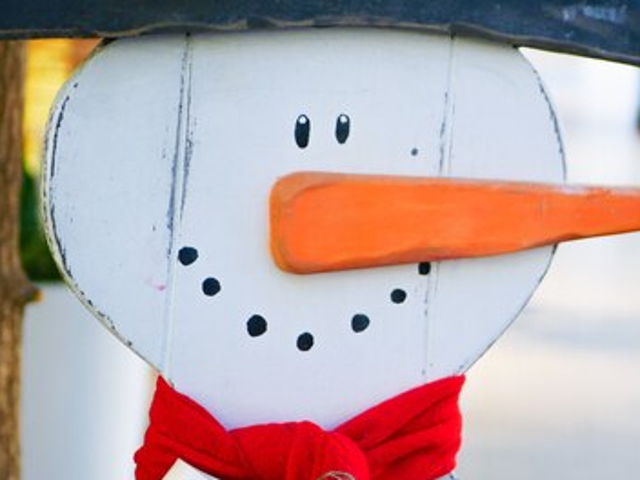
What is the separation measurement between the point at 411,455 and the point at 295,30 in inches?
15.0

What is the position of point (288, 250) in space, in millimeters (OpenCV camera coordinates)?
(-26, 8, 1351)

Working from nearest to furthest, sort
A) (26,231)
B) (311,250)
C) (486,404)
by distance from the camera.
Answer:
(311,250), (26,231), (486,404)

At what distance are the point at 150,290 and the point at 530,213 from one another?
1.09 ft

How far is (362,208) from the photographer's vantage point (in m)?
1.36

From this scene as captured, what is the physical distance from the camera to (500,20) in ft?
4.45

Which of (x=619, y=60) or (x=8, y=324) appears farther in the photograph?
(x=8, y=324)

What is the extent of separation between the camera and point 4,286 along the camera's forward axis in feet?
7.26

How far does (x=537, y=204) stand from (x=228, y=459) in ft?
1.12

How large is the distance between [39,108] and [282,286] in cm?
298

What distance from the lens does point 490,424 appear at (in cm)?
394

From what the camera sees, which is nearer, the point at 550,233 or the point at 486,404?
the point at 550,233

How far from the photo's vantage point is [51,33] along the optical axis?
131cm

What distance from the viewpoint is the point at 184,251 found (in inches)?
53.9

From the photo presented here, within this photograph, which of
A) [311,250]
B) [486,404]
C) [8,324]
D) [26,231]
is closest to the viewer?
[311,250]

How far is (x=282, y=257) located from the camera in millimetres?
1356

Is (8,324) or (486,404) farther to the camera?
(486,404)

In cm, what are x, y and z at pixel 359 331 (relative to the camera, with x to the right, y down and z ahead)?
(3, 8, 141)

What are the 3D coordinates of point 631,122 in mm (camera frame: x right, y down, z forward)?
(1778, -669, 9167)

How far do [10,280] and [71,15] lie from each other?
3.18 feet

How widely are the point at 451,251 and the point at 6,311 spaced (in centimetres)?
100

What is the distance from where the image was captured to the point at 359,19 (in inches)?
52.7

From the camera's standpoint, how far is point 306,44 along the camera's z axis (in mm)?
1368
